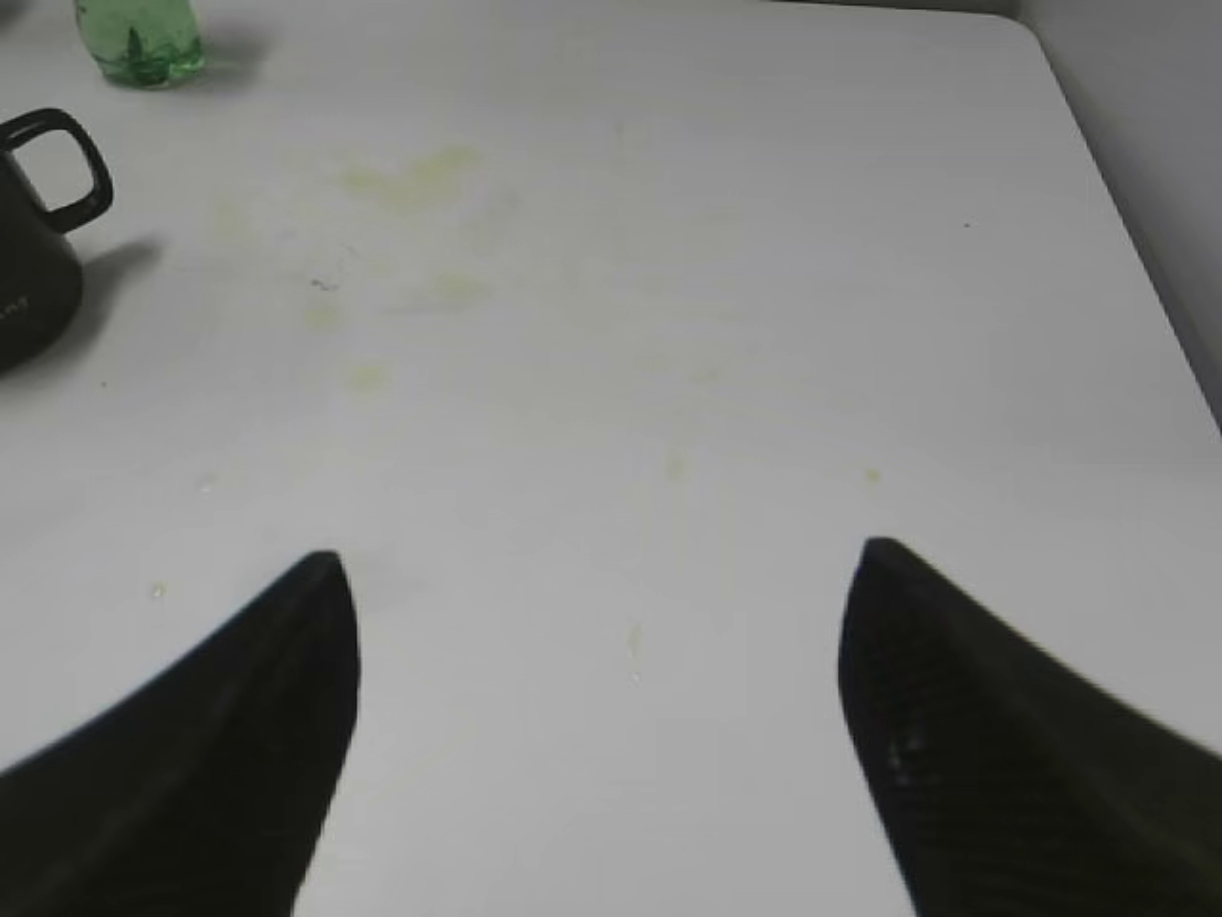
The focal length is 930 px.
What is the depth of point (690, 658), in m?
0.33
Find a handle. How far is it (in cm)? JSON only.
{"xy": [41, 123], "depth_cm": 38.6}
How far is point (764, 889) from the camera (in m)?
0.29
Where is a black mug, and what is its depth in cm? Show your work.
Location: (41, 268)
Edge pixels: (56, 109), (56, 337)
Size in pixels = 337 − 109 = 228 px
True size ≈ 9.4 cm
Depth = focal length × true size ÷ size in pixels = 930 × 9.4 ÷ 228 = 38.3 cm
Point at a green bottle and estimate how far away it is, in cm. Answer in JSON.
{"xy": [146, 46], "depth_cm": 51.8}
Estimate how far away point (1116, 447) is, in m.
0.40
